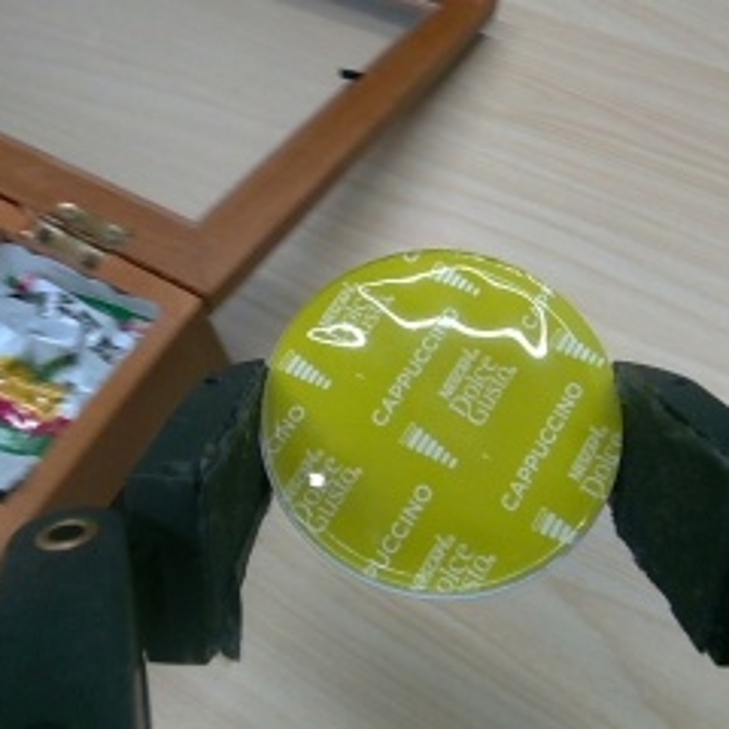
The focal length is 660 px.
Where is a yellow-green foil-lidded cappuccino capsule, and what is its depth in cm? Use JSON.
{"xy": [438, 423], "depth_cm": 9.2}
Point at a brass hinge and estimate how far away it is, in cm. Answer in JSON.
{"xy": [68, 229], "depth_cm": 17.4}
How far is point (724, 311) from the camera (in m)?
0.22
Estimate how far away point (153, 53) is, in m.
0.28
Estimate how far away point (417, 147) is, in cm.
25.3
